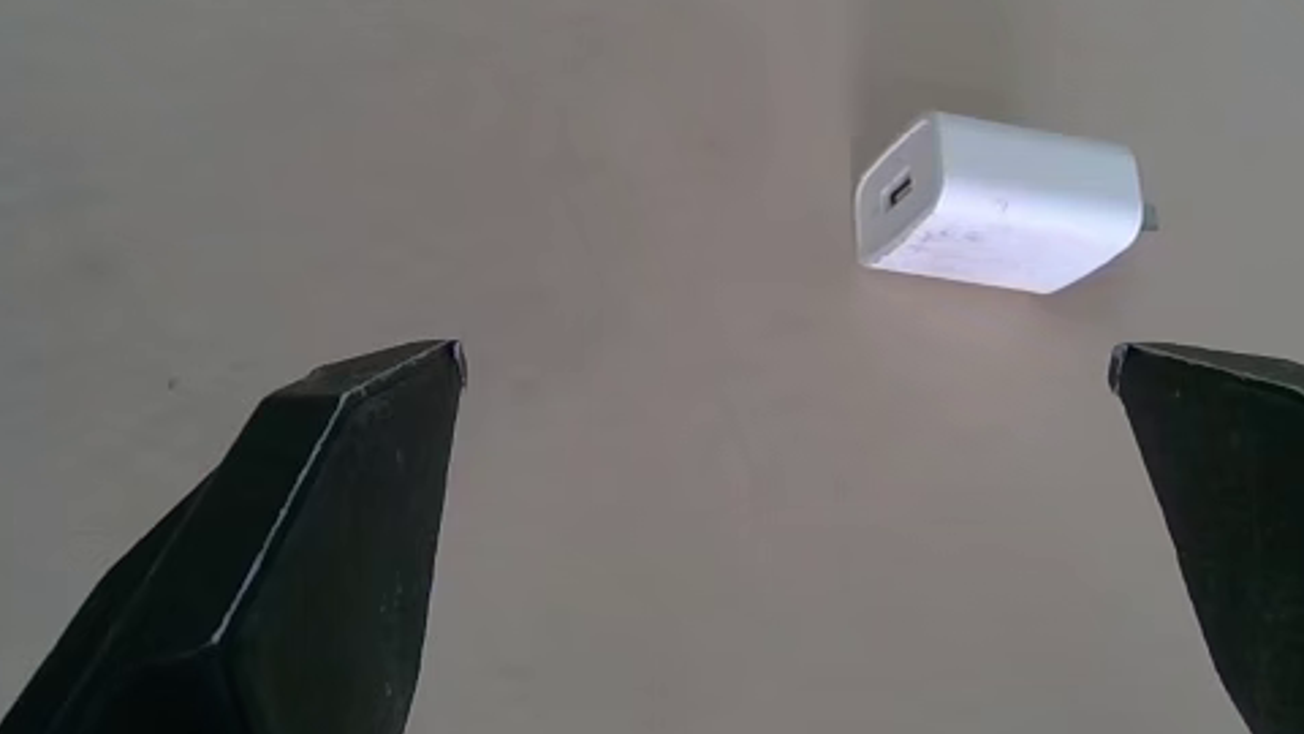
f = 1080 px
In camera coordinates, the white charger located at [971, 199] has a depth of 213 mm.
